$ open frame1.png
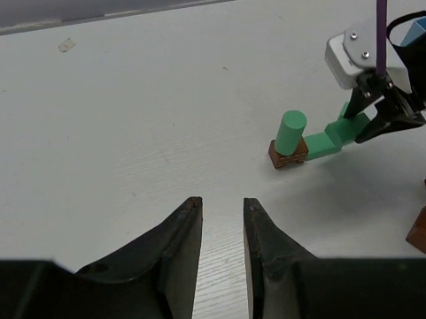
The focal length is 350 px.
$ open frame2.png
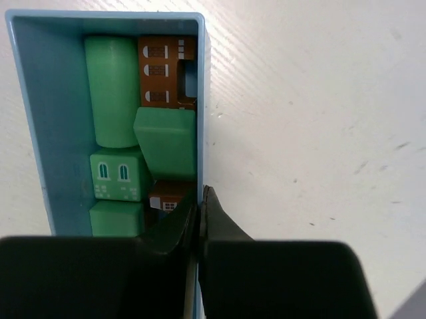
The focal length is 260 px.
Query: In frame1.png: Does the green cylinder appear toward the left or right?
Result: right
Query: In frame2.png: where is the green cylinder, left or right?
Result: left
